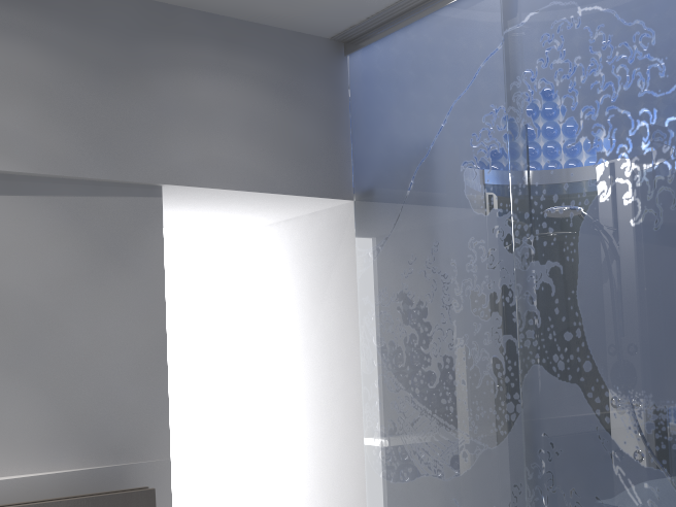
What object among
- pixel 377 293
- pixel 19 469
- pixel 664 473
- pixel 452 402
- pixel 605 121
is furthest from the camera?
pixel 377 293

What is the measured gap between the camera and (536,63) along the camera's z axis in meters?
3.30

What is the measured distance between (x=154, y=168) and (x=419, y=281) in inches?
46.5

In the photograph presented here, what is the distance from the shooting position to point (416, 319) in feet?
12.6

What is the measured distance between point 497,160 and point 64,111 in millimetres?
1645

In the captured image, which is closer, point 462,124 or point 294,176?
point 462,124

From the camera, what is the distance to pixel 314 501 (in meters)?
4.49

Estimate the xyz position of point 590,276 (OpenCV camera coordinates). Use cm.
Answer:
(85, 8, 306)

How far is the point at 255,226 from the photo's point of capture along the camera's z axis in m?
4.97

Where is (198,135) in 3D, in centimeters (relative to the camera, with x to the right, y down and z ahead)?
(-58, -49, 383)

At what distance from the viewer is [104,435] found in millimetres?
3478

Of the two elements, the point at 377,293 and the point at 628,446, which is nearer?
the point at 628,446

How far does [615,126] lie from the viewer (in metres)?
3.00

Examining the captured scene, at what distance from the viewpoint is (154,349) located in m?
3.64

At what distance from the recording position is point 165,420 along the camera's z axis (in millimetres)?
3625

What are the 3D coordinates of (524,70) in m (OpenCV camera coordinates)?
(0.68, -0.66, 3.35)

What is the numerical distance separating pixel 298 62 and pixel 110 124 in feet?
3.21

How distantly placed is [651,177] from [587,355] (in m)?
0.62

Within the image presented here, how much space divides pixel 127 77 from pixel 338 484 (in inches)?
82.2

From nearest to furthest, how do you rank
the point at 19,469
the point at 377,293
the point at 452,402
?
the point at 19,469, the point at 452,402, the point at 377,293

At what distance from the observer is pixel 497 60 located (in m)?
3.51

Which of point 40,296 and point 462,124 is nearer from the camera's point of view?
point 40,296

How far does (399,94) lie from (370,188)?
0.44 metres
